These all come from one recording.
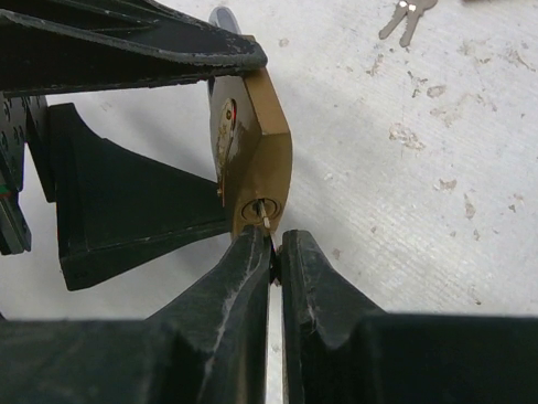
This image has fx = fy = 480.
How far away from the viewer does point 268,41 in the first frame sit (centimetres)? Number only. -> 30.4
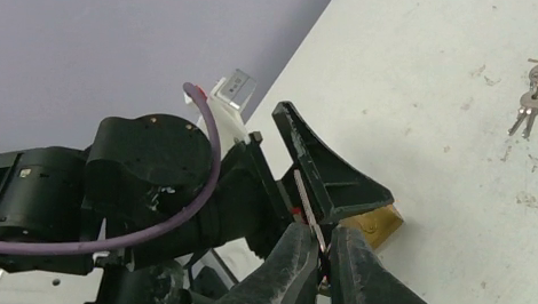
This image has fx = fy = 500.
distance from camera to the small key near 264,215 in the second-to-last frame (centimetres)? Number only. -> 16.2
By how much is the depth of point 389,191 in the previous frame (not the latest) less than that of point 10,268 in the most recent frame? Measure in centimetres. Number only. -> 11.5
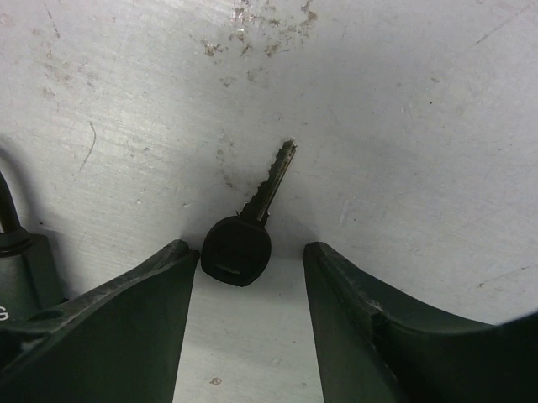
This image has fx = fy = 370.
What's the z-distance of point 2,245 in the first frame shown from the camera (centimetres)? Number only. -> 17.2
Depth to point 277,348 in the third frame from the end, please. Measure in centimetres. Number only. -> 24.6
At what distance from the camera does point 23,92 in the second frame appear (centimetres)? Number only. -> 67.6
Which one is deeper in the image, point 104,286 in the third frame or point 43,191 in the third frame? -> point 43,191 in the third frame
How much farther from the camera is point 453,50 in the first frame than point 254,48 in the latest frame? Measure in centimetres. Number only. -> 14.7
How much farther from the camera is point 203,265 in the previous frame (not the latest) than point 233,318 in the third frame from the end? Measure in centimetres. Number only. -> 57.7
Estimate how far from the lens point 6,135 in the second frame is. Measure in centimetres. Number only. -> 68.2
